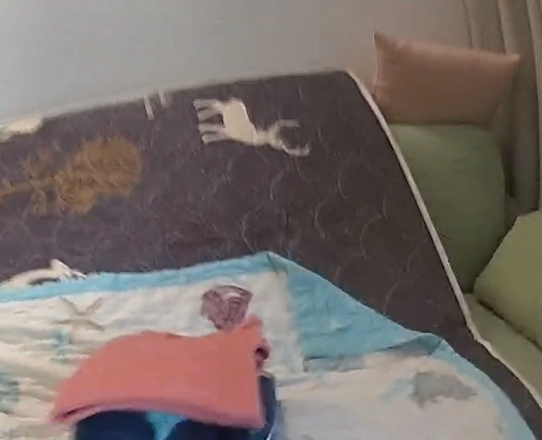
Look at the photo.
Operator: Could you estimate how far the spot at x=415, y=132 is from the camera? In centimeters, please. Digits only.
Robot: 115.1
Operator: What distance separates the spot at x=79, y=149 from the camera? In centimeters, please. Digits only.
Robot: 109.5
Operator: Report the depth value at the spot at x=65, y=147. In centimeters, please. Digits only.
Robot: 109.7
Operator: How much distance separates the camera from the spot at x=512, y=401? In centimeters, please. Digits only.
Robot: 66.9
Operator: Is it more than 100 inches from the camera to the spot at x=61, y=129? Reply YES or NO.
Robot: NO.
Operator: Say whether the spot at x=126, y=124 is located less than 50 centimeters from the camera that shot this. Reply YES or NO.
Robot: NO.
